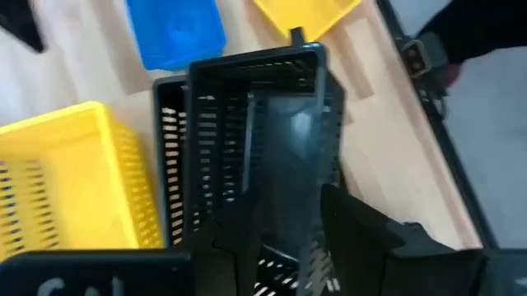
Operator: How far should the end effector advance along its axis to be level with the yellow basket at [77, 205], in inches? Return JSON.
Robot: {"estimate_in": 4.5}
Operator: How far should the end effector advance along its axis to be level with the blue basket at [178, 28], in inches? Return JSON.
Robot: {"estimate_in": 13.7}
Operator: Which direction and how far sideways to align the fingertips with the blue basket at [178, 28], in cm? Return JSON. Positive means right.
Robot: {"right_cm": -14.6}
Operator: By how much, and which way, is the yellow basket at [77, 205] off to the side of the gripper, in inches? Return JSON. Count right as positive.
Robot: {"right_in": -7.2}
